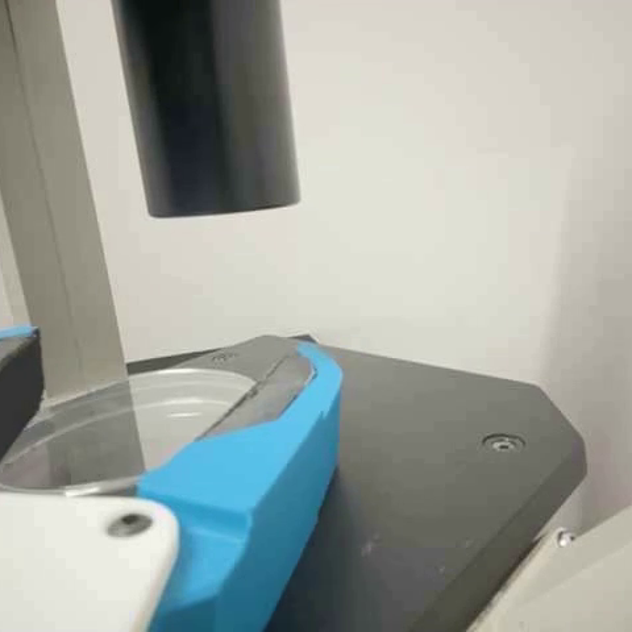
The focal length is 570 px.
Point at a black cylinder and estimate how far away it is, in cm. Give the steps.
Location: (203, 59)
Endpoints: (132, 110), (287, 94)
Apparent span = √((287 − 132)² + (110 − 94)²) = 156 px
True span ≈ 3.9 cm
Depth = focal length × true span ÷ apparent span = 570 × 3.9 ÷ 156 = 14.2 cm
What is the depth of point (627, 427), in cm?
28.5
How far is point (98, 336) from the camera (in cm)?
25.3
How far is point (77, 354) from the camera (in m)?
0.25
